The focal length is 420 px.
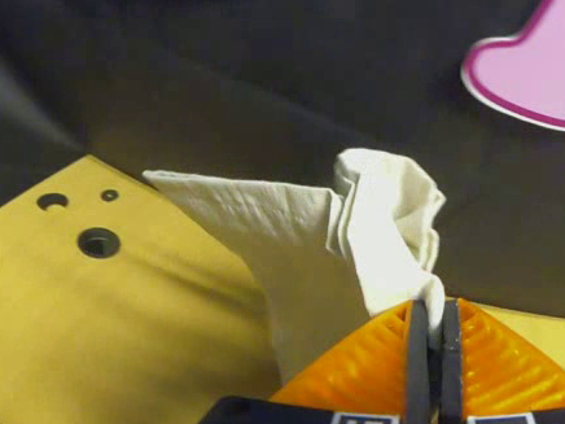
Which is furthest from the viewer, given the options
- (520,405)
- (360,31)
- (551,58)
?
(360,31)

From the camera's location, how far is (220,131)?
393 mm

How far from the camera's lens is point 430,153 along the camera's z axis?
310 mm

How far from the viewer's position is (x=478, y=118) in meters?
0.268

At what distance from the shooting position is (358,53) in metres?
0.267

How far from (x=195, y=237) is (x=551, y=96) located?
442mm

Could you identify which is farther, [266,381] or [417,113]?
[266,381]

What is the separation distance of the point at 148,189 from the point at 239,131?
0.873 feet

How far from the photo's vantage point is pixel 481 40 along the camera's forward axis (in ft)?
0.724

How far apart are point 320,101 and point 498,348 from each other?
0.847ft

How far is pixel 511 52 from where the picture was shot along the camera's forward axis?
217 millimetres

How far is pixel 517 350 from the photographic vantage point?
0.097 m

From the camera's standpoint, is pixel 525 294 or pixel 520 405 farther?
pixel 525 294

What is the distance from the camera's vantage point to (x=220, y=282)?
0.480m

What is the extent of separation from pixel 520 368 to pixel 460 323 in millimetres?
33

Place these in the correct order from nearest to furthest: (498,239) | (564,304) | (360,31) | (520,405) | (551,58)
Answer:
1. (520,405)
2. (551,58)
3. (360,31)
4. (498,239)
5. (564,304)

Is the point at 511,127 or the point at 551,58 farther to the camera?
the point at 511,127

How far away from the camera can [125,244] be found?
49.4cm

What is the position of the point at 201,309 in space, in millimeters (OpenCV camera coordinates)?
(-94, 121, 442)

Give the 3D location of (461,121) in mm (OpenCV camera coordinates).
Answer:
(130, -74, 275)

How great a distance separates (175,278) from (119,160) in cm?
20.5

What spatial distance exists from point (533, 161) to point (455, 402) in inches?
10.56

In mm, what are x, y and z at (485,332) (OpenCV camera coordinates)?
(56, 45, 111)
